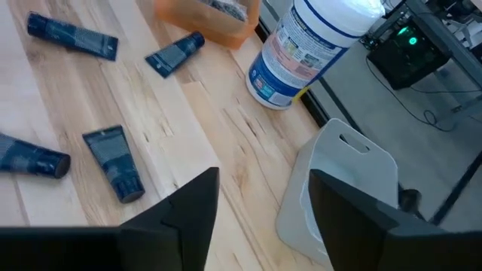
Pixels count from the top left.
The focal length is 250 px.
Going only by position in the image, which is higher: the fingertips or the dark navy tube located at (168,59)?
the dark navy tube located at (168,59)
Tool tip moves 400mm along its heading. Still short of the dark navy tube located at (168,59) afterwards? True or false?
false
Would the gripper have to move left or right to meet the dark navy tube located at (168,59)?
left
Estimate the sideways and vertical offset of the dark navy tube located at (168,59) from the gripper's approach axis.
129mm left, then 34mm up
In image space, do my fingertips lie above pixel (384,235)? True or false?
true
